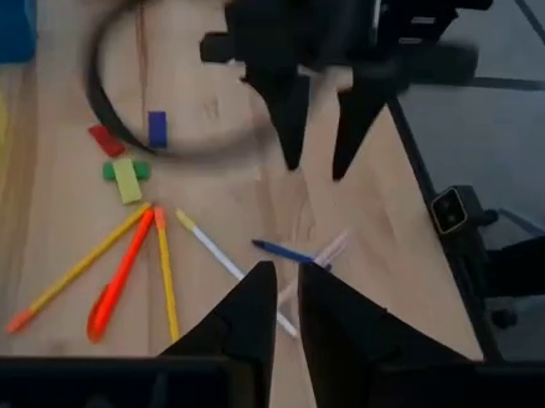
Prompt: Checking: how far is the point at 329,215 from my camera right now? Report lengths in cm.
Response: About 46.5 centimeters from the camera.

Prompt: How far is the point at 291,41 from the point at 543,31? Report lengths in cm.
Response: I get 290.0 centimeters.

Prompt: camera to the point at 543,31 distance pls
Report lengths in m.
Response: I'd say 2.447 meters.

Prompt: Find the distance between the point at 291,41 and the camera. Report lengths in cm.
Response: Roughly 21.1 centimeters.

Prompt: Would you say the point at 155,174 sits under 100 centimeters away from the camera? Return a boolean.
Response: true

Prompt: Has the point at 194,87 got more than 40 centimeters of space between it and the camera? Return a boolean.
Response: true

